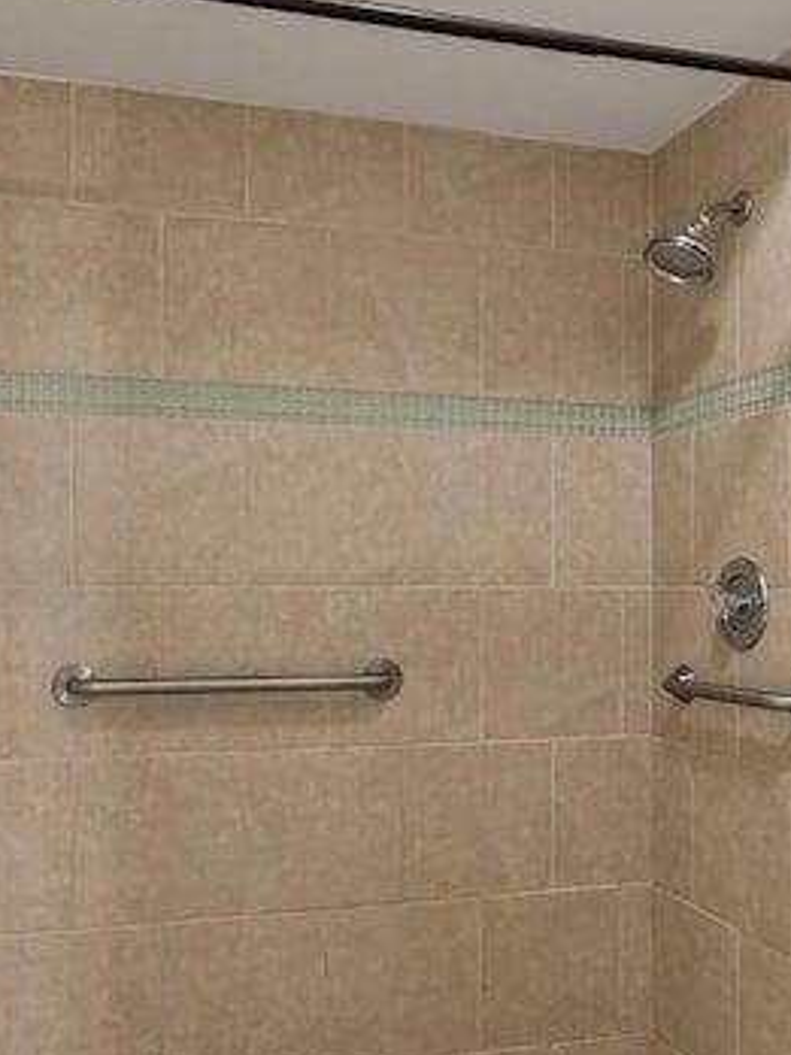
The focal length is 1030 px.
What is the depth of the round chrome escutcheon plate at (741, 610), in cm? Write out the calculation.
Edges: (738, 557), (742, 652)
Physical size ≈ 17.8 cm
Size in the image = sqrt((742 - 738)^2 + (652 - 557)^2) = 95 px
Depth = focal length * physical size / size in the image = 1030 * 17.8 / 95 = 193.0 cm
